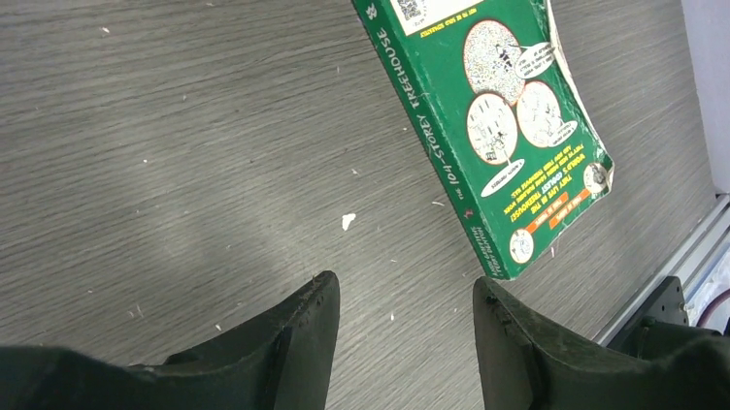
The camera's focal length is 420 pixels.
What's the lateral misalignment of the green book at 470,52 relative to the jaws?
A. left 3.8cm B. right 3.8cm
B
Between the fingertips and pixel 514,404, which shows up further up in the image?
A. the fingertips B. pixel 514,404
A
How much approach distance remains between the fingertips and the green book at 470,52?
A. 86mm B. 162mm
B
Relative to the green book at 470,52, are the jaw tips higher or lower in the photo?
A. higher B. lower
B
